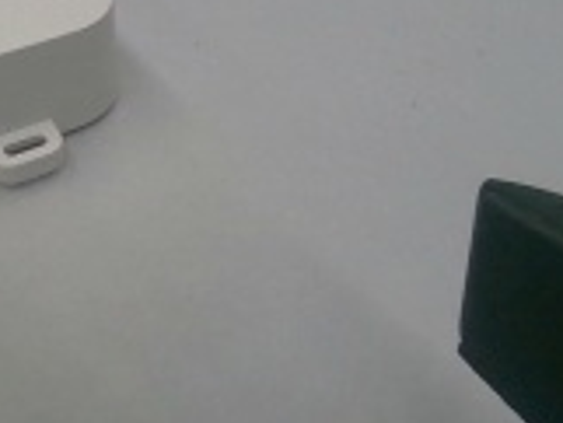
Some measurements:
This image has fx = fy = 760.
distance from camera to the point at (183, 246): 17 centimeters.
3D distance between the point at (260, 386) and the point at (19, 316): 5 centimeters.
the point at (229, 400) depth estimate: 15 centimeters.
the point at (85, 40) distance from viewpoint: 17 centimeters.
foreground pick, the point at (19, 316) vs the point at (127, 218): The point at (19, 316).
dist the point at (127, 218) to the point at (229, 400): 5 centimeters.
